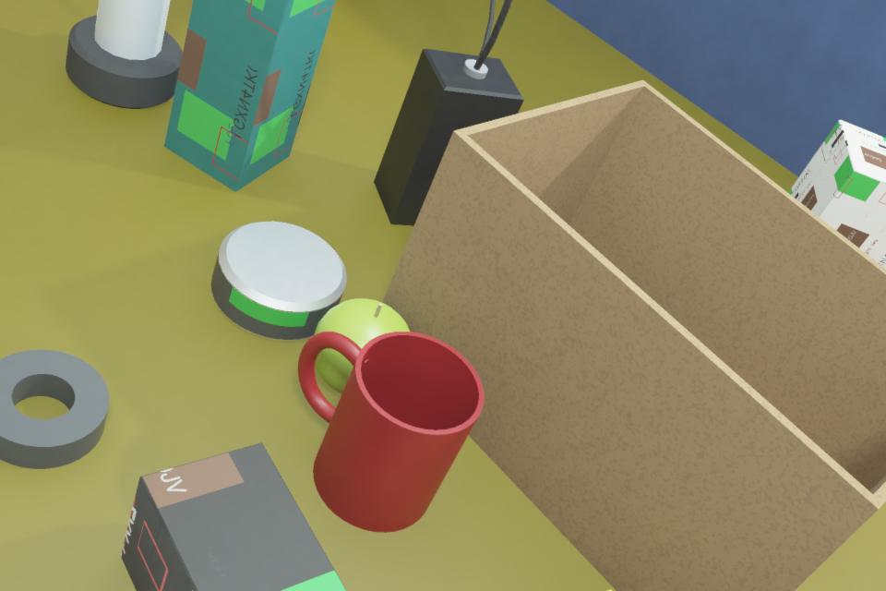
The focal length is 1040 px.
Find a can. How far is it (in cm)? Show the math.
Location: (277, 280)
Opposite edges: (216, 260), (339, 301)
Size in the image = sqrt((339 - 216)^2 + (301 - 260)^2) = 130 px
Actual size ≈ 8.2 cm
Distance = focal length * actual size / size in the image = 1040 * 8.2 / 130 = 65.6 cm
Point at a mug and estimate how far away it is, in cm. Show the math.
Location: (375, 447)
Opposite edges: (389, 531), (391, 333)
Size in the image = sqrt((391 - 389)^2 + (531 - 333)^2) = 198 px
Actual size ≈ 11.3 cm
Distance = focal length * actual size / size in the image = 1040 * 11.3 / 198 = 59.4 cm
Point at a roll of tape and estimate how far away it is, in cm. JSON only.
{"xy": [58, 432], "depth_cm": 54.3}
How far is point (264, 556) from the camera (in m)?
0.473
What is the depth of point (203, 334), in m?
0.653
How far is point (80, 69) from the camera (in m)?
0.773
